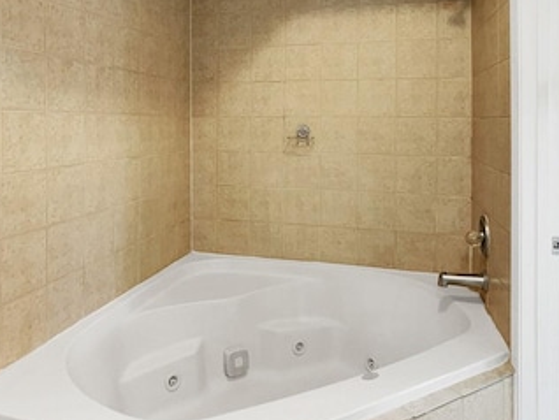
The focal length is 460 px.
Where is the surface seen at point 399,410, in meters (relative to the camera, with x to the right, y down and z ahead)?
(0.33, 0.53, 1.41)

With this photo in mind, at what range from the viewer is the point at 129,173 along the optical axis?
2.04 meters

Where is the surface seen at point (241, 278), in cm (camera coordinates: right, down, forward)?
(-21, 34, 252)

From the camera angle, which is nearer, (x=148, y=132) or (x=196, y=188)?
(x=148, y=132)

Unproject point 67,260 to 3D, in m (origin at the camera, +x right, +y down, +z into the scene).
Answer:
(-0.78, 0.17, 1.70)

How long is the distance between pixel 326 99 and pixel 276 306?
1.10m

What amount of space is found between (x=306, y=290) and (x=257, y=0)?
1.58 metres

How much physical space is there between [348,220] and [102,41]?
1514 mm

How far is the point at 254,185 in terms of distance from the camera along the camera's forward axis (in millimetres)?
2616

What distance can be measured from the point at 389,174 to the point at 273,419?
148 cm

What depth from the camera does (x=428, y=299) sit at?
2.30m

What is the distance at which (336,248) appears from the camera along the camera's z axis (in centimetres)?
258

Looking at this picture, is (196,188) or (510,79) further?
(196,188)

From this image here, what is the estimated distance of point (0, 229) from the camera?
4.54 ft

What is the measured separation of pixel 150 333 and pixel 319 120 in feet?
4.36

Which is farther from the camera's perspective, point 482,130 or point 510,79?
point 482,130

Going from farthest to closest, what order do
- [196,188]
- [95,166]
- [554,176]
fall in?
[196,188], [95,166], [554,176]

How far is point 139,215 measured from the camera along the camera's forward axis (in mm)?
2169

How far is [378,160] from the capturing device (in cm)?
245

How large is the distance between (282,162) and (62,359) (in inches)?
56.6

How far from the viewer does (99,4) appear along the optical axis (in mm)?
1707

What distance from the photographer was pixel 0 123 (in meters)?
1.34

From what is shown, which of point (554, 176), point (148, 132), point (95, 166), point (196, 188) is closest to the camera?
point (554, 176)
